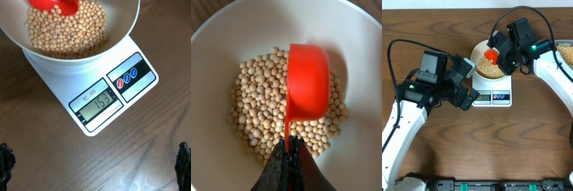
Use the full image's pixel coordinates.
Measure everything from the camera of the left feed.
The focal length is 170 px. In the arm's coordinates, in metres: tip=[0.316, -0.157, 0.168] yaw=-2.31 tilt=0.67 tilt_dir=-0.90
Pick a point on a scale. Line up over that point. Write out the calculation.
Scale: pixel (105, 101)
Going straight down, the gripper lands at: (81, 140)
Gap right in the picture ≈ 0.035 m
Gap up in the picture ≈ 0.059 m
Picture right, in the arm's axes = (cos(yaw), sin(yaw)) = (cos(-2.31), sin(-2.31)) = (-0.674, -0.739)
Picture up, in the arm's axes = (-sin(yaw), cos(yaw)) = (0.739, -0.674)
Move = gap right × picture right + gap up × picture up = 0.035 × (-0.674, -0.739) + 0.059 × (0.739, -0.674) = (0.020, -0.066) m
Target = tip + move = (0.316, -0.157) + (0.020, -0.066) = (0.336, -0.223) m
Distance to move = √(0.020² + (-0.066)²) = 0.069 m
Lined up before moving (within 0.02 m)? 0.069 ≥ 0.02, so no
